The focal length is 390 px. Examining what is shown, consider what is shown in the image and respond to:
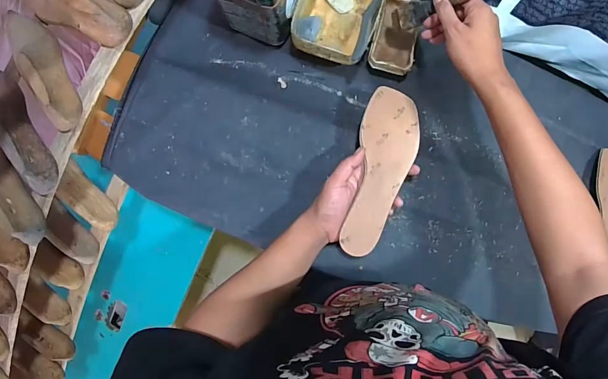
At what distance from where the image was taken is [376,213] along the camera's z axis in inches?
20.51

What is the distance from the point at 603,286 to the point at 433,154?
1.220ft

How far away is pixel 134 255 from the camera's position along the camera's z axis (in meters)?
0.87

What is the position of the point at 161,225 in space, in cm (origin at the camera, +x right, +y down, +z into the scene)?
(-33.0, 9.0, 86.6)

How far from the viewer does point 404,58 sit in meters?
0.59

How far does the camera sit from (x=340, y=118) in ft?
2.02

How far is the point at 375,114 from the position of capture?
0.54m

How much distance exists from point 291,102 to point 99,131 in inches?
13.63

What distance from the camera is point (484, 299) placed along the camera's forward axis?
0.57m

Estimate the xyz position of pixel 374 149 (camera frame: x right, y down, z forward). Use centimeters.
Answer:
(9.6, -5.4, 52.7)

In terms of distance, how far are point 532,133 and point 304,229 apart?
0.30m

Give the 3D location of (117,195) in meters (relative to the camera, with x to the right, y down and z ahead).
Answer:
(-0.331, 0.020, 0.640)

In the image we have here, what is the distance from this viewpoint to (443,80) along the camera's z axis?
24.13 inches

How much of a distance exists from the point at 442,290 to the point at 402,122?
0.28 meters

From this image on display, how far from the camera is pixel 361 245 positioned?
525 mm

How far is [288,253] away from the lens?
496 mm

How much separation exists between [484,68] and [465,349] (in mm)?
304
